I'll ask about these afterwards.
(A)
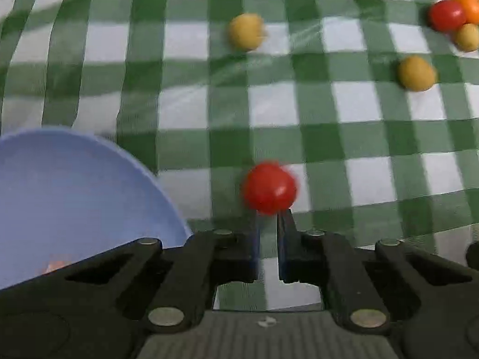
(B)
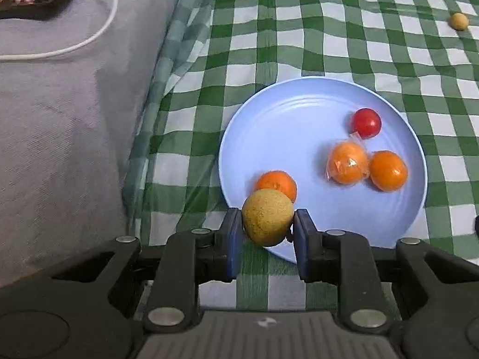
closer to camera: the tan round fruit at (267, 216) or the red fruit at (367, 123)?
The tan round fruit.
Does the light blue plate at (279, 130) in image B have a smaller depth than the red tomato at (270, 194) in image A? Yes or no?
No.
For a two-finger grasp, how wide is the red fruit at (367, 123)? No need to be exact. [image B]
0.03 m.
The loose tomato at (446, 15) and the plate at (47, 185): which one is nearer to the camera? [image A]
The plate.
